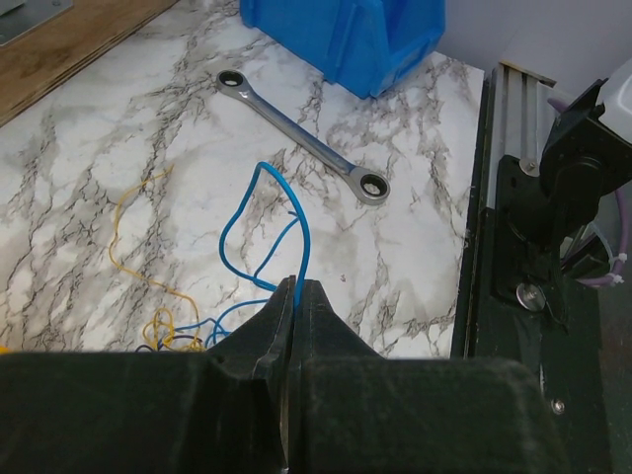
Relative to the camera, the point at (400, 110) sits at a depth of 47.9 centimetres.
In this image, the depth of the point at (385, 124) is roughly 45.8 centimetres.
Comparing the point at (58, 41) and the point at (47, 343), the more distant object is the point at (58, 41).
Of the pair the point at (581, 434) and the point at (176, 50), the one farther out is the point at (176, 50).
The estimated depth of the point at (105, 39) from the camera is 41.4 centimetres.
